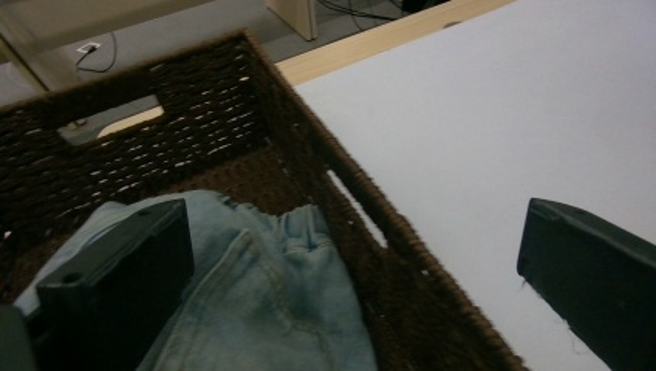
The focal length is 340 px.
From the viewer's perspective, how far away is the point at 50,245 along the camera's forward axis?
0.995ft

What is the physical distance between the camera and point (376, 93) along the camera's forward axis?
419 mm

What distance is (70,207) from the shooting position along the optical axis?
12.27 inches

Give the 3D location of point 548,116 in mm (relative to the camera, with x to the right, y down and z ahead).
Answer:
(246, -77, 373)

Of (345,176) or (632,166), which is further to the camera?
(632,166)

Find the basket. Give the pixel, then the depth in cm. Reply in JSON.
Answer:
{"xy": [231, 99], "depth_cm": 32.8}

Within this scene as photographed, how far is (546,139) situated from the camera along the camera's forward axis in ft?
1.149

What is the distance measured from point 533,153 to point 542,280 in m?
0.305

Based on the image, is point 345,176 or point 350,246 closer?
point 345,176

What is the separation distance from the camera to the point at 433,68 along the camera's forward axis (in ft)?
1.459

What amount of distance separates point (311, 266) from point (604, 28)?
1.810 ft

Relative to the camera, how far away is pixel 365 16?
1.862 m

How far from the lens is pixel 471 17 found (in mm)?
569

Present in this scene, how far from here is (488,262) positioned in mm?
269

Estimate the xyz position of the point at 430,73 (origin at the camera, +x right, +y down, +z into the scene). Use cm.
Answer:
(13.4, -14.7, 43.8)

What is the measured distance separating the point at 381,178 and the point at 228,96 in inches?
6.66

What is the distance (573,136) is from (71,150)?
0.486 m

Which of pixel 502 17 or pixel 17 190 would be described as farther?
pixel 502 17
